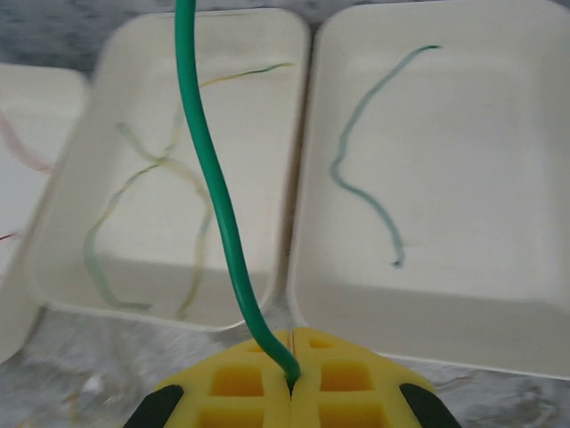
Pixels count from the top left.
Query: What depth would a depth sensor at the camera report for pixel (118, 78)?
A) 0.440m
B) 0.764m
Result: A) 0.440m
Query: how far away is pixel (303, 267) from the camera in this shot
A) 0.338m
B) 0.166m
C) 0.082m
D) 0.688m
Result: A) 0.338m
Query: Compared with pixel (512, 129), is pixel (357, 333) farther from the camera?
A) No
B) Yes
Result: A) No
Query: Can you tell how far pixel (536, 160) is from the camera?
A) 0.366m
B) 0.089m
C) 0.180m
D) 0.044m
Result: A) 0.366m
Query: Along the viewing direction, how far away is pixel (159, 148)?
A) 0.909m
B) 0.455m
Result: B) 0.455m
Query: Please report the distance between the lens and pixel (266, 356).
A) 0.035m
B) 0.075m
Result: B) 0.075m
